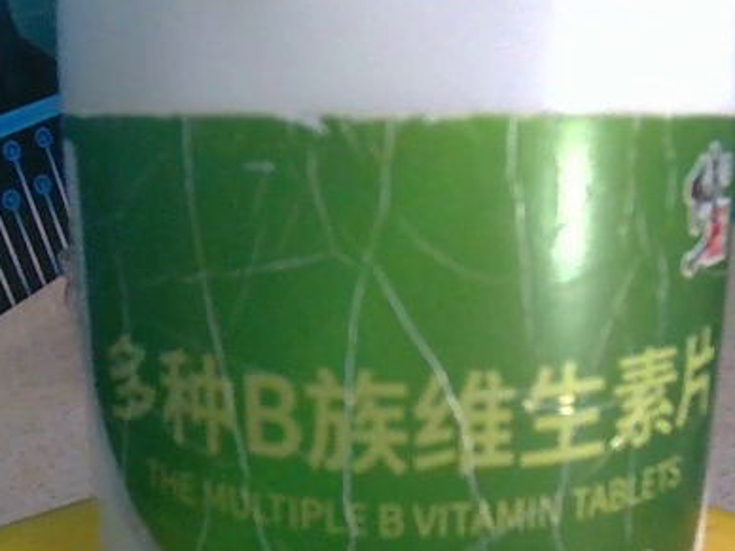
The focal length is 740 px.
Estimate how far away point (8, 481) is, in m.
0.434
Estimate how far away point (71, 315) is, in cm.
61.9
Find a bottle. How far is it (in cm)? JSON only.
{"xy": [408, 59], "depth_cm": 4.4}
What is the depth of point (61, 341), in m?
0.580
